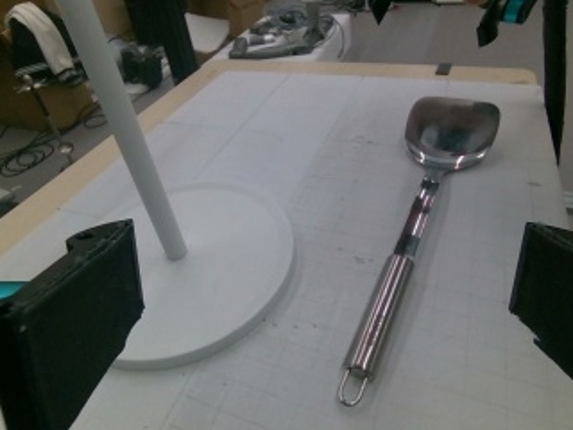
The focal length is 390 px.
Prompt: how far away is the spot at pixel (375,45) from the spatula seen at (418,224)
Response: 2437mm

Prompt: is the spot at pixel (353,117) further away than 1000mm from cam
(Y/N)
Response: N

Prompt: I need the actual distance from the spot at pixel (113,219) to the spot at pixel (42,29), not the on-screen one.
Response: 1857mm

